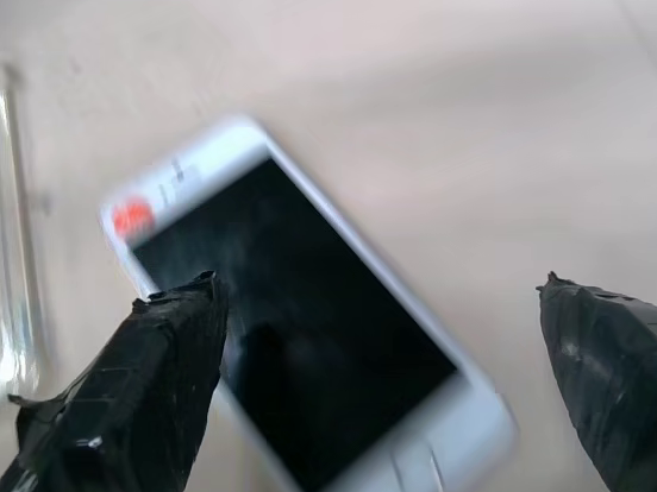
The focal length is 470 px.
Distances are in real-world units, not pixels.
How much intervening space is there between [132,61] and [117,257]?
71mm

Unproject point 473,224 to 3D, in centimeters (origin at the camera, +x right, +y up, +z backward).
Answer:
(3.8, 0.6, -12.4)

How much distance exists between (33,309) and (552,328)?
5.15 inches

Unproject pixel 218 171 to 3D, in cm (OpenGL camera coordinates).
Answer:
(-3.2, 2.2, -14.0)

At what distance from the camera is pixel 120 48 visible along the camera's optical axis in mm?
163

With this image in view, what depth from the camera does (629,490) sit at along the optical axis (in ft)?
0.22

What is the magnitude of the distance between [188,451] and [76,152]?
0.11 m

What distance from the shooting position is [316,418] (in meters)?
0.10

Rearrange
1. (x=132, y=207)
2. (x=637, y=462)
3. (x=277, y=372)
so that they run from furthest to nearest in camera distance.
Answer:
(x=132, y=207) > (x=277, y=372) > (x=637, y=462)

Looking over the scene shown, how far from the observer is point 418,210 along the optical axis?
12.8 cm

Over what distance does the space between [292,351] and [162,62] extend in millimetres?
108

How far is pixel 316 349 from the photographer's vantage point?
113 mm

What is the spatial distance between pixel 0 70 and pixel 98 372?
15.0 centimetres

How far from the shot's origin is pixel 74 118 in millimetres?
155

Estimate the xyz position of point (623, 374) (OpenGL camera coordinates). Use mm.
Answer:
(43, -19, -67)

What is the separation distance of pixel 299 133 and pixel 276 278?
0.05 m

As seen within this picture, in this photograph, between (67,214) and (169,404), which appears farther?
(67,214)

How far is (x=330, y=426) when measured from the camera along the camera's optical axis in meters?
0.10

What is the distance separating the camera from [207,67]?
0.16m

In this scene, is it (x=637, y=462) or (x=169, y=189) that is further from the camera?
(x=169, y=189)

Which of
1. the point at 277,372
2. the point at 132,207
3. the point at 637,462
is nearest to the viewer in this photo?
the point at 637,462

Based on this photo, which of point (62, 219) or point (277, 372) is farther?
point (62, 219)

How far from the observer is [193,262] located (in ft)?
0.42
